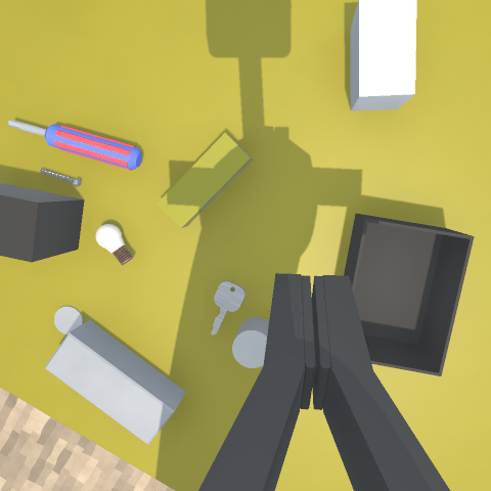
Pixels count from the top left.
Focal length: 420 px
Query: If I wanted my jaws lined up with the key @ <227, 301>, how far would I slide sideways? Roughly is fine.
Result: 50 millimeters to the left
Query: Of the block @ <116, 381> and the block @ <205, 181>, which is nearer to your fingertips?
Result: the block @ <205, 181>
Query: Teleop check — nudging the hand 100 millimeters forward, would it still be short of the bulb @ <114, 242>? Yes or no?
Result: yes
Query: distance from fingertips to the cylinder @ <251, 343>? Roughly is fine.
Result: 207 millimeters
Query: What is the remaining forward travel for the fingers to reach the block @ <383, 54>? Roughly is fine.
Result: 196 millimeters
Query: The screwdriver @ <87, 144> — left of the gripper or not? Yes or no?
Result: yes
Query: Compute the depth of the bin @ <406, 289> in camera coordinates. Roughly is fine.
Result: 328 millimeters
